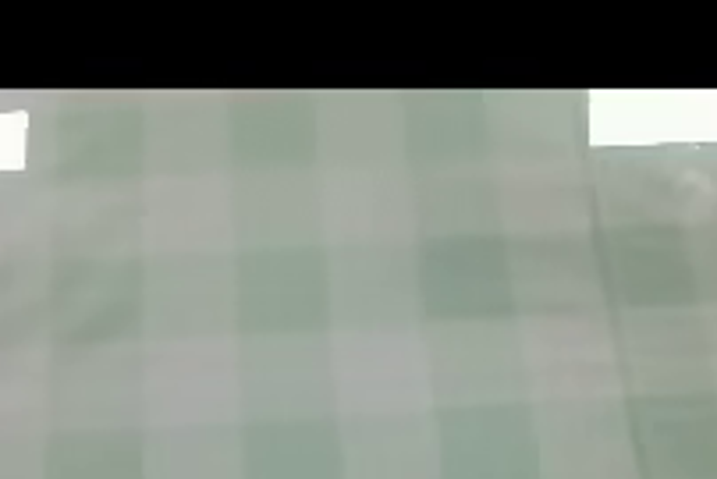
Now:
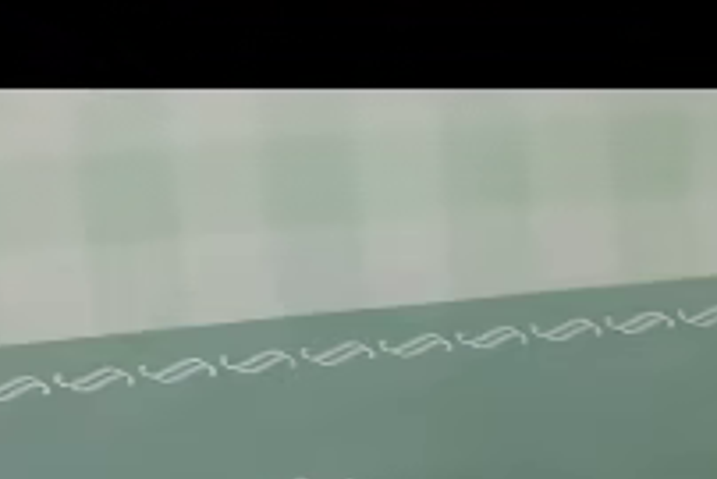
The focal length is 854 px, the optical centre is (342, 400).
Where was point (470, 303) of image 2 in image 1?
out of view
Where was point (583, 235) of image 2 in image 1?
out of view
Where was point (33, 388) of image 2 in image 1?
out of view
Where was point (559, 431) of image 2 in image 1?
out of view
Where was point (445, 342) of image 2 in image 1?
out of view
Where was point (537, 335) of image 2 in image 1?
out of view
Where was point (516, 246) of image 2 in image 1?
out of view
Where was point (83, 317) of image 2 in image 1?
out of view
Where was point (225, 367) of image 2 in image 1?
out of view
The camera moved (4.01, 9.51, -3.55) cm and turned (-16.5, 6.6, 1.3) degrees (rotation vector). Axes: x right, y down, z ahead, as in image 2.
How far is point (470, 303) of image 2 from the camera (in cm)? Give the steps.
Match in image 1: out of view, so can't triangulate
Estimated depth ≈ 37.9 cm
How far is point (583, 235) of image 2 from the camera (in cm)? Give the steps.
Match in image 1: out of view, so can't triangulate
Estimated depth ≈ 38.5 cm
